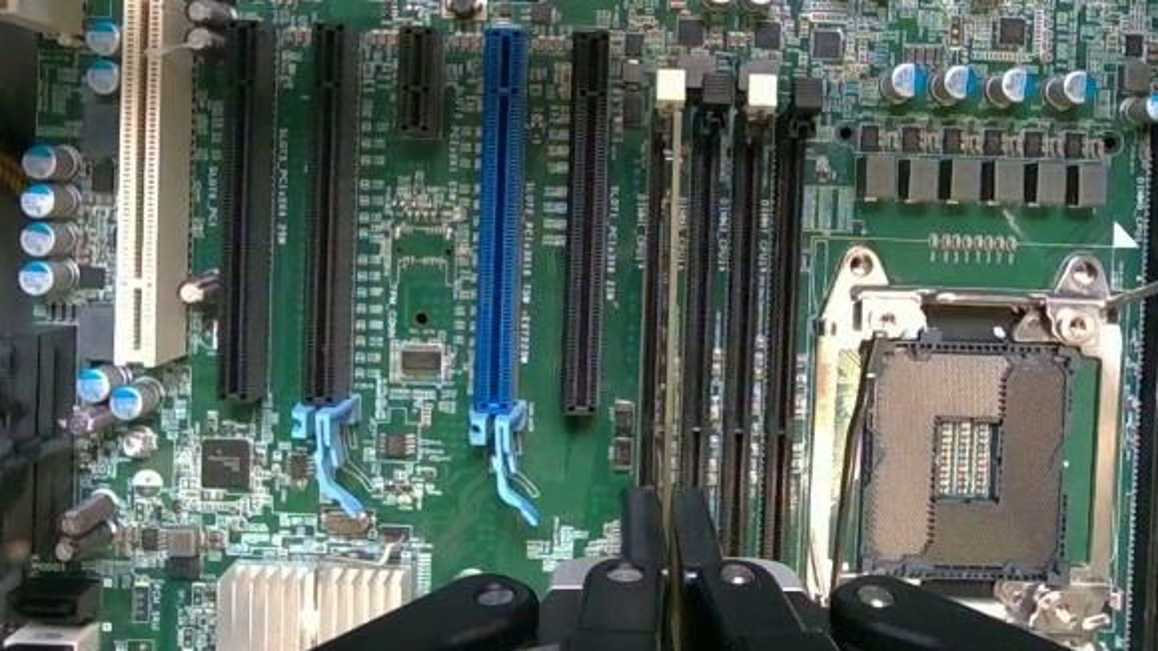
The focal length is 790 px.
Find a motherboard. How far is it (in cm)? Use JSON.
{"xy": [548, 188], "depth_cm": 19.4}
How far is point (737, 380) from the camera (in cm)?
19.4
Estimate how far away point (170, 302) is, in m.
0.185
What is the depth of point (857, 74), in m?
0.195
